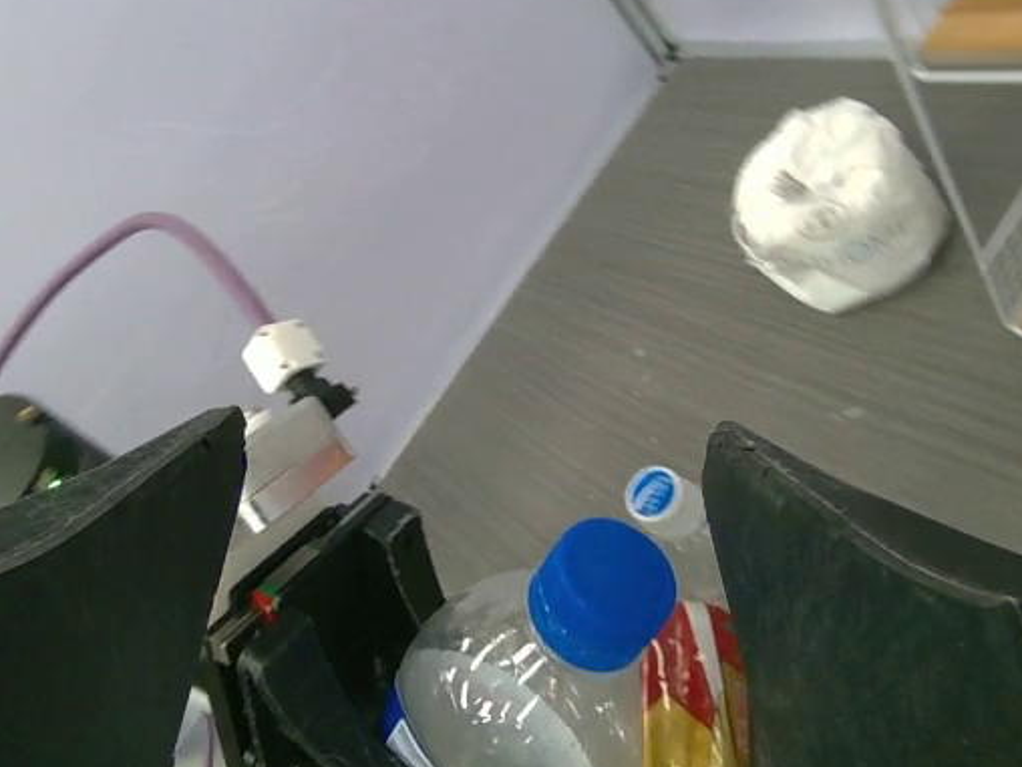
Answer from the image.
Suppose the photo fades out column by column, beginning on the left. Is the white cap seen at (666, 506) gone before the middle of the picture?
=> no
In a nearest-first ordering of the white cap seen at (666, 506) and the blue cap seen at (604, 590) by distance from the camera, would placing the blue cap seen at (604, 590) first be correct or wrong?
=> correct
If a function returns true when its first argument is nearer the camera, does `check(the blue cap seen at (604, 590), the white cap seen at (666, 506))` return true?
=> yes
